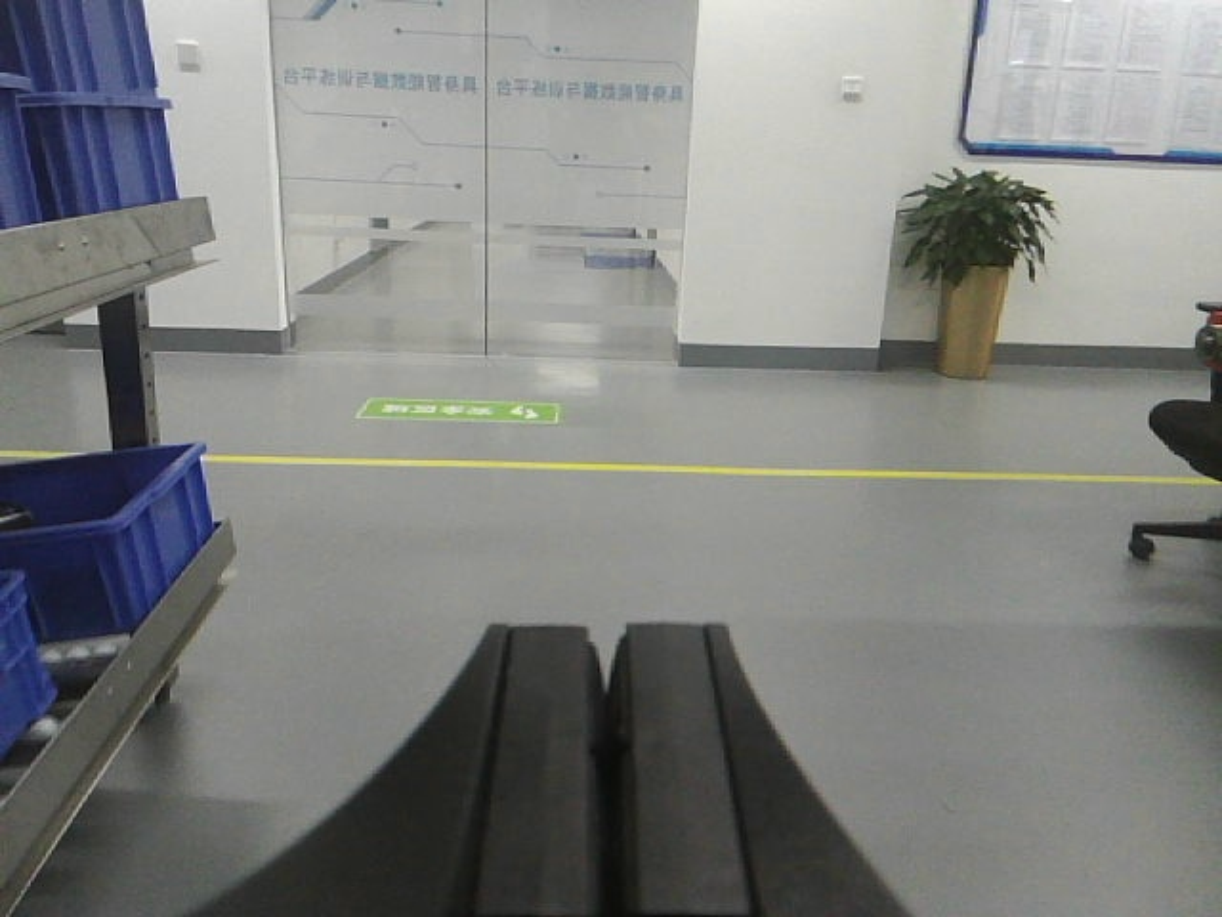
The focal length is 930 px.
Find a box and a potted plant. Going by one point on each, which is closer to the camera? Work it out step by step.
Box: at (100, 148), depth ~ 116.5 cm
Potted plant: at (982, 220), depth ~ 406.8 cm
Depths: 116.5 < 406.8
Closer to the camera: box
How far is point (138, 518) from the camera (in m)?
1.282
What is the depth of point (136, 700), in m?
1.202
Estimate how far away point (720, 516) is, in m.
2.653
